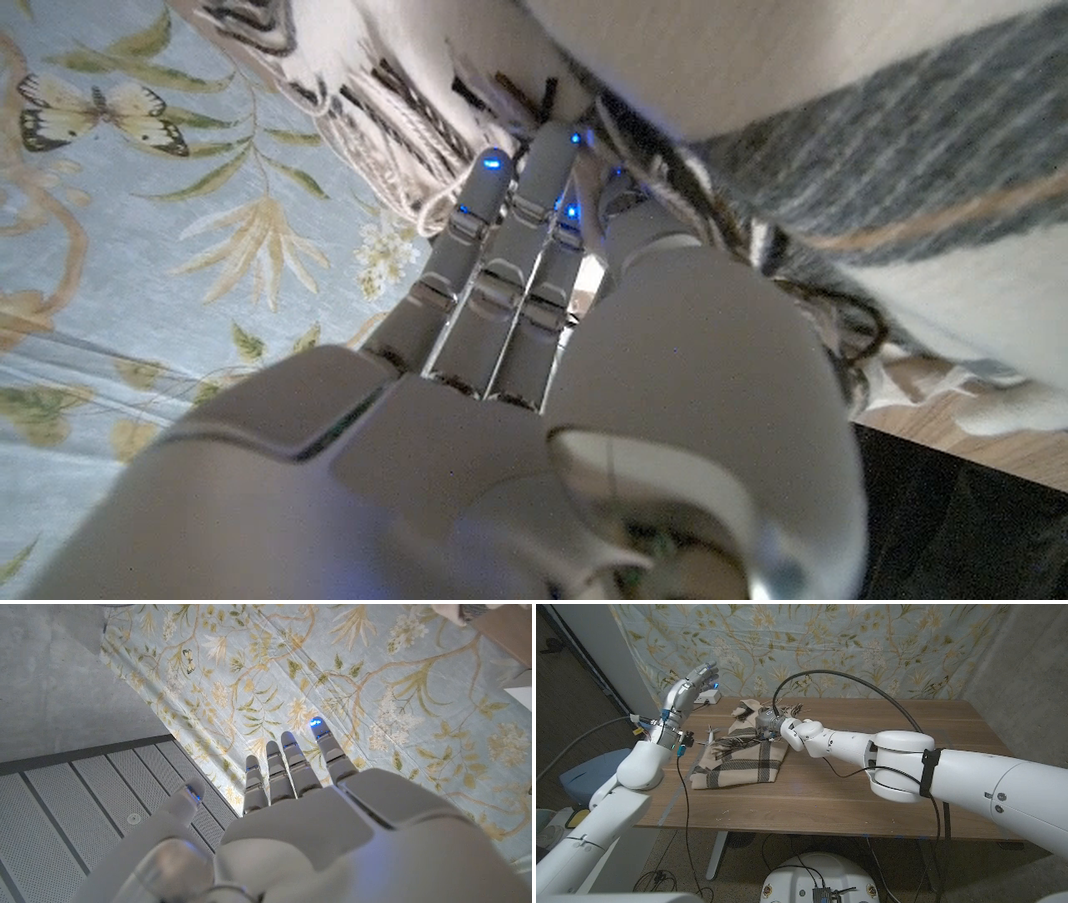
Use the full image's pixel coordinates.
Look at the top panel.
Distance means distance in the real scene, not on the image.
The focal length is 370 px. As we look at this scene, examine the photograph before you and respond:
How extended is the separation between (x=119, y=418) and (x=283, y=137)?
26.2 centimetres

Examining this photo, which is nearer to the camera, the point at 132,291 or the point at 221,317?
the point at 132,291

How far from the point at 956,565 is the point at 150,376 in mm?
1378

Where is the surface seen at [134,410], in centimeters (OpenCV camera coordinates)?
(-34.2, 7.6, 31.3)

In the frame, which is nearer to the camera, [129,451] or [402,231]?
[129,451]

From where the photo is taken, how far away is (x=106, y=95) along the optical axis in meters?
0.274

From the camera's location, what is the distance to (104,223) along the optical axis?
283mm

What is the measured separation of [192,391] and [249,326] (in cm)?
6.8

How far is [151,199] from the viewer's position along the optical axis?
0.981ft

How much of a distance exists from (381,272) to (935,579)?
126.9 centimetres

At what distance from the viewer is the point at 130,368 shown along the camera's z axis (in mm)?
307

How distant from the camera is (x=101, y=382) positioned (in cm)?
29.6

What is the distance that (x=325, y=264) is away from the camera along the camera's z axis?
15.69 inches

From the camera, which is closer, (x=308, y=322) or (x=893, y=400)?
(x=893, y=400)

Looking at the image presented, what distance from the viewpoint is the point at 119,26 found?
0.272 m

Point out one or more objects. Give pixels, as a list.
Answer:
- fringe [392, 124]
- grey striped cloth [868, 150]

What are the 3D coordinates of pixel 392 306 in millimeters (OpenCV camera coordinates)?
(-183, -8, 460)

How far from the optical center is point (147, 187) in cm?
29.6
